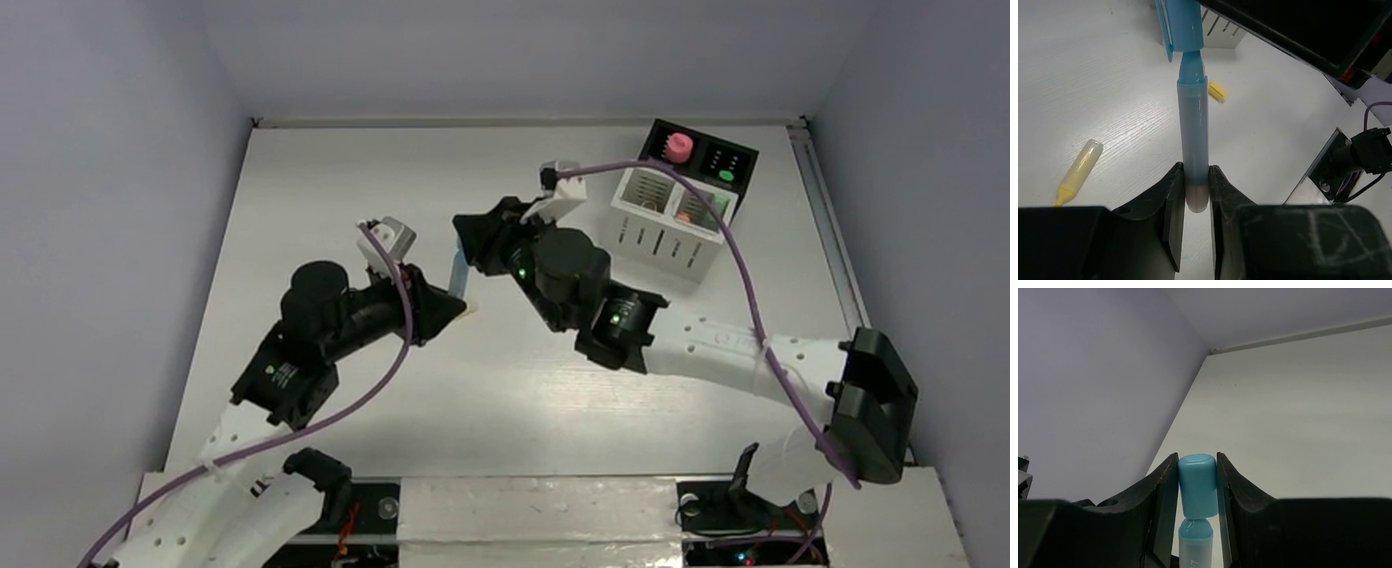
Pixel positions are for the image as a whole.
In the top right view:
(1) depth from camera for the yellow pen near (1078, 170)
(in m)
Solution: 0.305 m
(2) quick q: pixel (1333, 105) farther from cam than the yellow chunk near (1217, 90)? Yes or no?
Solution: yes
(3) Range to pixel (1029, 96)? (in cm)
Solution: 32.6 cm
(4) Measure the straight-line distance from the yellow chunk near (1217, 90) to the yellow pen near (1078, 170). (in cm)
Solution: 28.9 cm
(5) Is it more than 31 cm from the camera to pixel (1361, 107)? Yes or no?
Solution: yes
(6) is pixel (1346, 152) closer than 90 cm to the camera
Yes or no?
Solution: yes
